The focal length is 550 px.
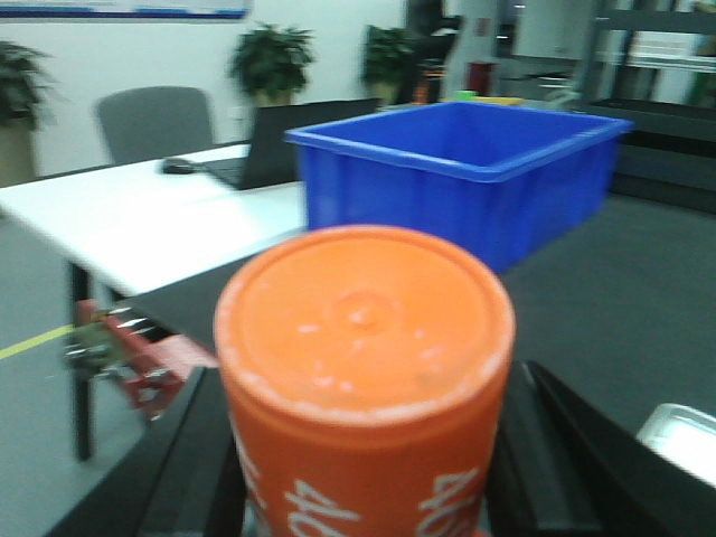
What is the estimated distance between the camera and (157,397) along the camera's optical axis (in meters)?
0.558

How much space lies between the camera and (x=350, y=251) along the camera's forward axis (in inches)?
4.06

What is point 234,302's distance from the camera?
92 mm

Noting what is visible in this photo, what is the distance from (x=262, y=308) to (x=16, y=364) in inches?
87.79

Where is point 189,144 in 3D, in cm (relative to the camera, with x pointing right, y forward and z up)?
(-57.6, 190.7, 36.2)

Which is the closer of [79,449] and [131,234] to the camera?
[131,234]

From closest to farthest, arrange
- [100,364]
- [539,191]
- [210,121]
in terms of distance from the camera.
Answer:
[100,364], [539,191], [210,121]

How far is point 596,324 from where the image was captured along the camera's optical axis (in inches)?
25.99

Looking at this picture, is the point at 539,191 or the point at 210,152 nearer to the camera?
the point at 539,191

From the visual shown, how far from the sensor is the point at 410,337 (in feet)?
0.281

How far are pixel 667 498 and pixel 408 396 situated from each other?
0.110 ft

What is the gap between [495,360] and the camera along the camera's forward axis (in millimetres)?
81

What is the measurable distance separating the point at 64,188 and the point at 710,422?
4.429 ft

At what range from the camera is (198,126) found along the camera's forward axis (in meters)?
1.939

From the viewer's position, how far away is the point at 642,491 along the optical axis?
7.0 centimetres

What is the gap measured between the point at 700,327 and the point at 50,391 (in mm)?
1859

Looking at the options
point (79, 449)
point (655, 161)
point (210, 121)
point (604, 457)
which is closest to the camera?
point (604, 457)

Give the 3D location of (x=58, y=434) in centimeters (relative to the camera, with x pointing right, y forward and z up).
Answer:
(-87.7, 164.0, -54.2)

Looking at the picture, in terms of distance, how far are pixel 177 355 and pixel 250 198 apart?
70.8 centimetres

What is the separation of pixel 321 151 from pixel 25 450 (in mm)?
1352

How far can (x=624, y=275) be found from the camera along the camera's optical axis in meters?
0.777

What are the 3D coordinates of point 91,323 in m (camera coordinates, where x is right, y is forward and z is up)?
(-0.325, 0.680, -0.090)

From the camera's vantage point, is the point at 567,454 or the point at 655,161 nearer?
the point at 567,454
